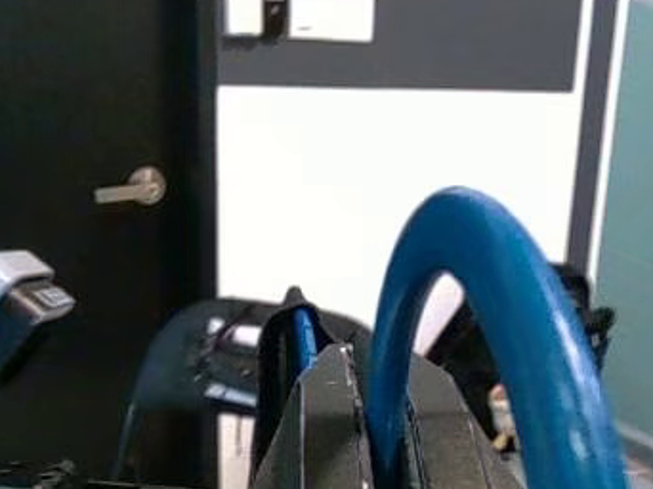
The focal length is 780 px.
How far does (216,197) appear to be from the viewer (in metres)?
1.25

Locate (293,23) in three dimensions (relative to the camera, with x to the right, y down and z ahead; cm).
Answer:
(-5.6, -35.7, 124.9)

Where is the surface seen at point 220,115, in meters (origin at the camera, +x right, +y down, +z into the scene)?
(-0.172, -0.209, 1.238)

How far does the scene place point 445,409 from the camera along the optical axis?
0.08 m

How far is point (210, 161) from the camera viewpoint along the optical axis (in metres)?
1.24

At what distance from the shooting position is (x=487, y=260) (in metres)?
0.06

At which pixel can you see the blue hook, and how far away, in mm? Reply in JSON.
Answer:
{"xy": [531, 373], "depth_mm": 58}

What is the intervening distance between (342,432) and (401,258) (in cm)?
2.1

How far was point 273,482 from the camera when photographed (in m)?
0.07

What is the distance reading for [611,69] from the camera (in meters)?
1.46

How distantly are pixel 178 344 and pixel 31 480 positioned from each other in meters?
0.82

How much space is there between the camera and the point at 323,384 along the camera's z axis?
0.09 metres

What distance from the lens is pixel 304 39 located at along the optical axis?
4.138 ft
